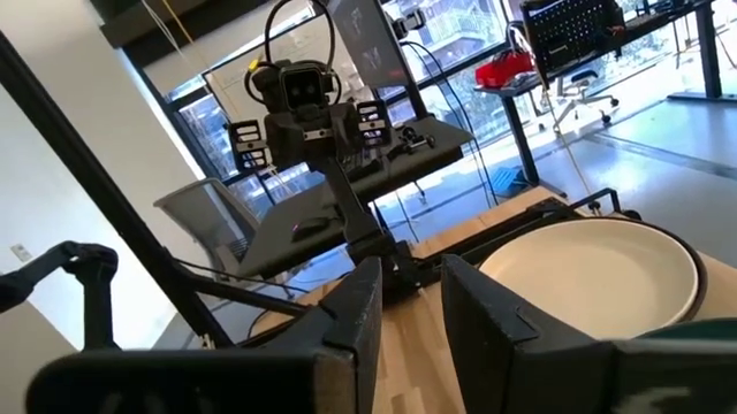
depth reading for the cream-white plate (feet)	1.2
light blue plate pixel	not in view
